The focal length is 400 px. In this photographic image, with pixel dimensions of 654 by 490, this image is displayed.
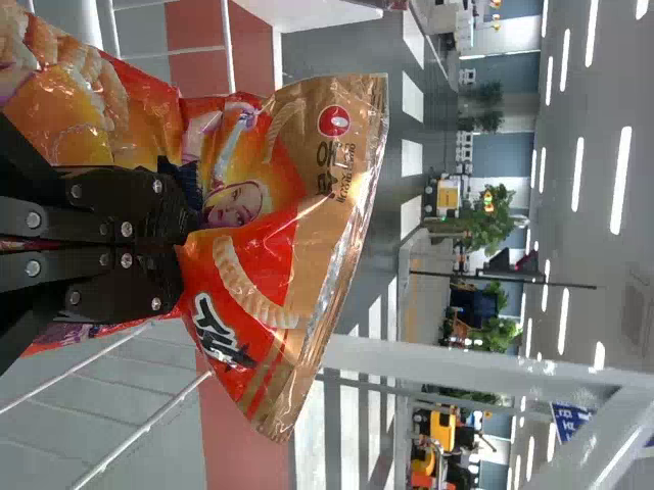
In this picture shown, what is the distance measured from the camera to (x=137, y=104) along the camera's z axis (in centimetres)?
19.0

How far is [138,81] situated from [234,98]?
47mm

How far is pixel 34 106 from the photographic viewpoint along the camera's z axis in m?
0.160

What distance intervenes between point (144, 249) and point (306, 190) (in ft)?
0.209

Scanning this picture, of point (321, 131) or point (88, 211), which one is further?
point (321, 131)

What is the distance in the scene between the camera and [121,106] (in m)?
0.185

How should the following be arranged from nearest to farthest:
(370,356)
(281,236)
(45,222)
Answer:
(45,222), (281,236), (370,356)

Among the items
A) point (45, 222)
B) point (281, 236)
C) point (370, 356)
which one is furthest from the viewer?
point (370, 356)

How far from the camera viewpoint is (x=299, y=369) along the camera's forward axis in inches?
6.60

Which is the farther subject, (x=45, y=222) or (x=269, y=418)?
(x=269, y=418)

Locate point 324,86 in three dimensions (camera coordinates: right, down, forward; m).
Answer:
(-0.003, -0.066, 0.168)

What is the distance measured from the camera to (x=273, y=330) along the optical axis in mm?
159

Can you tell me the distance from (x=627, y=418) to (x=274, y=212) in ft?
0.537

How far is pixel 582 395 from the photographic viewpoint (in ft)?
0.616

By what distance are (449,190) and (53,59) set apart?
7.581m

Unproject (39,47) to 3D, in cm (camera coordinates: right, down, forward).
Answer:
(-11.9, -8.0, 16.3)

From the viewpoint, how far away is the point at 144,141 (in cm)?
19.0

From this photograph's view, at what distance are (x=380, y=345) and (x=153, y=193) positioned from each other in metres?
0.135

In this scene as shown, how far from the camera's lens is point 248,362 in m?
0.165

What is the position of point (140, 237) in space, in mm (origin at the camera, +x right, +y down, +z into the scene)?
(-66, -2, 139)

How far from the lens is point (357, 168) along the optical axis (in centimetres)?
16.0

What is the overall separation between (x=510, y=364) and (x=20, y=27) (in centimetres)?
26.2

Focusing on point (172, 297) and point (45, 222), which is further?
point (172, 297)
